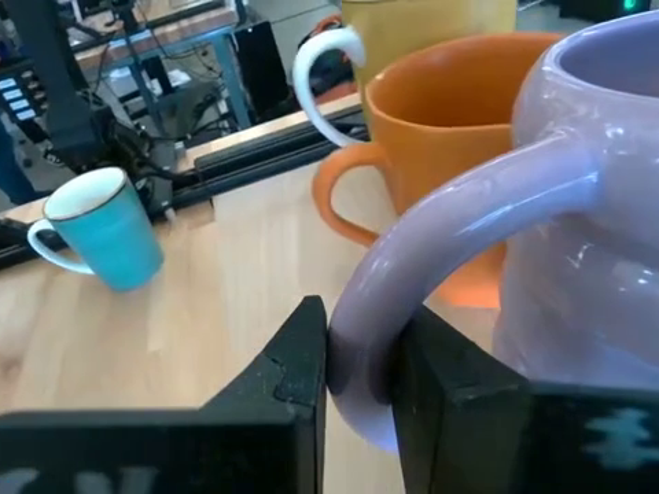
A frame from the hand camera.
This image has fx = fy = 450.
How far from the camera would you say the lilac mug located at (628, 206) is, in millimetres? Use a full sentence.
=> The photo places the lilac mug located at (628, 206) at a depth of 74 mm.
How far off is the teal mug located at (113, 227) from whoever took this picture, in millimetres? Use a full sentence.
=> The depth of the teal mug located at (113, 227) is 452 mm.
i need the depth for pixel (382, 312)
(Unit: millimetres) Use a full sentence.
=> Pixel (382, 312) appears at a camera distance of 82 mm.
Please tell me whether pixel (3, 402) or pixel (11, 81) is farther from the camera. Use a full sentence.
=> Of pixel (3, 402) and pixel (11, 81), the one farther from the camera is pixel (11, 81).
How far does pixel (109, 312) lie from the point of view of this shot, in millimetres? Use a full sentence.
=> Pixel (109, 312) is at a depth of 484 mm.
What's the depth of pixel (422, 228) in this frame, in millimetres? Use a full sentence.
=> The distance between the lens and pixel (422, 228) is 77 mm.
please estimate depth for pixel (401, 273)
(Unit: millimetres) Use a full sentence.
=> In camera coordinates, pixel (401, 273) has a depth of 79 mm.
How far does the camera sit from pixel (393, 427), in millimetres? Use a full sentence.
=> The z-distance from the camera to pixel (393, 427) is 77 mm.
